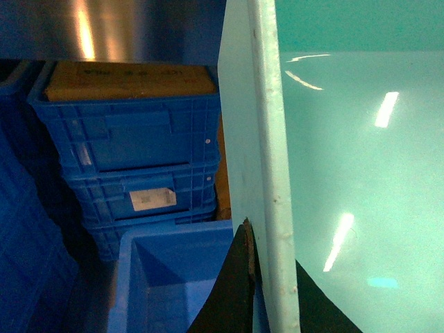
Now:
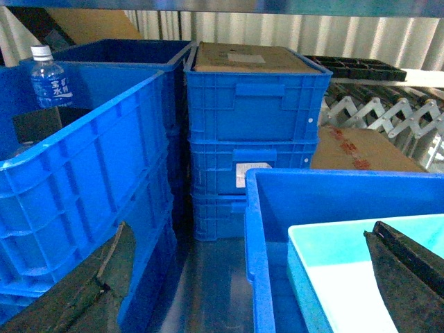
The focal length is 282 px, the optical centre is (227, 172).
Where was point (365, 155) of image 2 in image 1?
hidden
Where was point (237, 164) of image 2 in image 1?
[130, 192]
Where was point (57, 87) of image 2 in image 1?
out of view
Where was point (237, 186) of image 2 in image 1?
[135, 209]
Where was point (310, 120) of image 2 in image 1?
[207, 141]
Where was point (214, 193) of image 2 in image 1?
[110, 220]
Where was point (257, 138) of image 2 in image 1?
[147, 165]
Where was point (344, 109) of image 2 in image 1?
hidden
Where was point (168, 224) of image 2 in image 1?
[58, 262]
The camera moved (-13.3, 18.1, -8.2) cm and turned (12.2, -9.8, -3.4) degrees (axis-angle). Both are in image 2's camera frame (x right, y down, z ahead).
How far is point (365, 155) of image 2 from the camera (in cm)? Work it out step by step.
Match in image 1: hidden, so can't triangulate
Depth by eye ≈ 93.1 cm
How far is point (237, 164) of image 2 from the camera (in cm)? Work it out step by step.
Match in image 1: (130, 192)
Lens distortion: small
Corrected for the turn = (130, 192) rotated by (-12.2, 9.8, 3.4) degrees = (176, 248)
Shift in y = 248 - 164 = 84 px
Pixels from centre = 248 - 172 = 76 px
Depth = (focal length * move down - pixels from centre * move ahead) / shift = (282 * 18.1 - 76 * (-8.2)) / 84 = (5104.2 - (-623.2)) / 84 = 5727.4 / 84 = 68.2 cm
